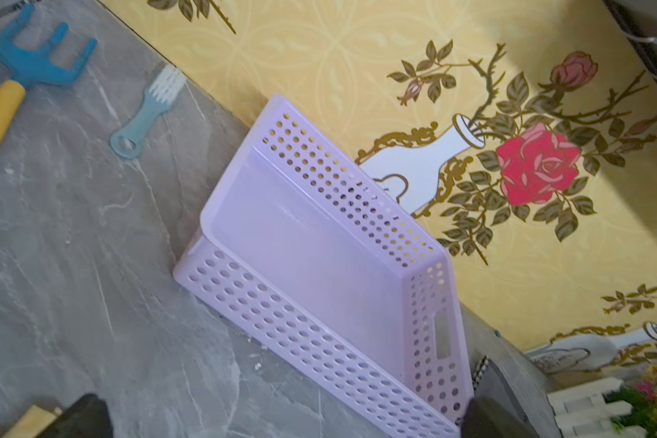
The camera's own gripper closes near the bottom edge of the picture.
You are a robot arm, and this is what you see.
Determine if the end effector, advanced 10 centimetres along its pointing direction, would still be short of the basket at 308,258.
yes
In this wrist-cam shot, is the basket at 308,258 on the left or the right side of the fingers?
My answer: right.
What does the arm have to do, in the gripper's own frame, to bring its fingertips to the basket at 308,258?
Move the gripper 3.6 centimetres right, 18.2 centimetres down and 33.3 centimetres forward.
